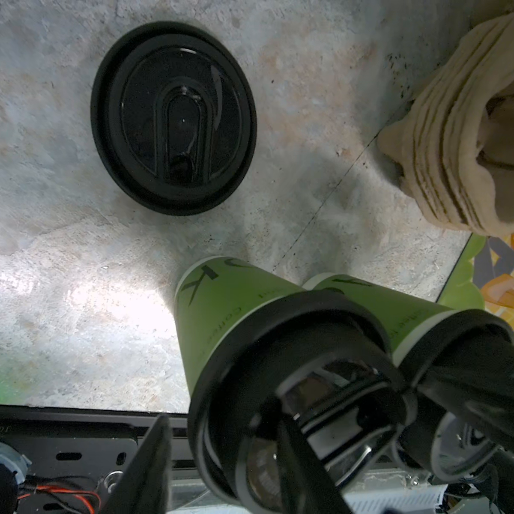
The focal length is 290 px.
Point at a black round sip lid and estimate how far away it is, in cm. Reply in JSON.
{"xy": [171, 100], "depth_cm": 14.0}
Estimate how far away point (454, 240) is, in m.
0.282
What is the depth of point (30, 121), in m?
0.147
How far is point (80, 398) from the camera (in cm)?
19.7
